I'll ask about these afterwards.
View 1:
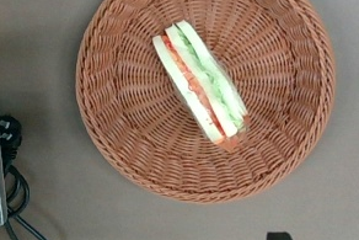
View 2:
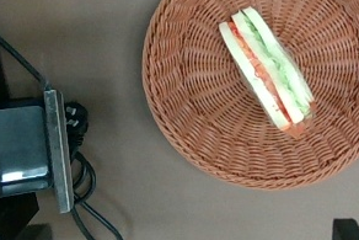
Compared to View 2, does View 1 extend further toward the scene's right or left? right
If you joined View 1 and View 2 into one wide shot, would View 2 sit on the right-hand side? no
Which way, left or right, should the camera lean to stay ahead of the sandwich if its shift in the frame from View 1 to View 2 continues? right
